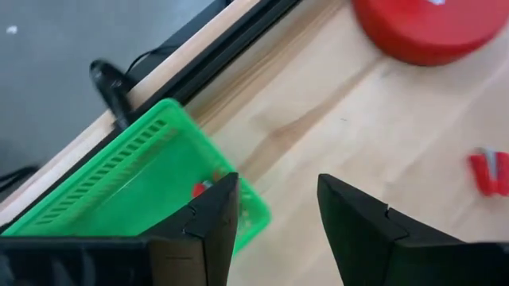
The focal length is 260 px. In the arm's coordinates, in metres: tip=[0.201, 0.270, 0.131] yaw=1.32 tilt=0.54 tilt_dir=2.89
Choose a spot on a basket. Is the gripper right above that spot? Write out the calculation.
Basket: at (119, 199)
Going straight down, the gripper lands at: (267, 193)
Error right in the image ≈ -0.131 m
Error up in the image ≈ -0.006 m
Image right, in the arm's axes = (cos(yaw), sin(yaw)) = (cos(1.32), sin(1.32)) = (0.248, 0.969)
Image up, in the arm's axes = (-sin(yaw), cos(yaw)) = (-0.969, 0.248)
Move = error right * image right + error up * image up = -0.131 * (0.248, 0.969) + (-0.006) * (-0.969, 0.248) = (-0.027, -0.128) m
Target = tip + move = (0.201, 0.270) + (-0.027, -0.128) = (0.174, 0.142) m
Length of the move = sqrt((-0.027)^2 + (-0.128)^2) = 0.131 m
Lined up (within 0.02 m)? 0.131 >= 0.02, so no
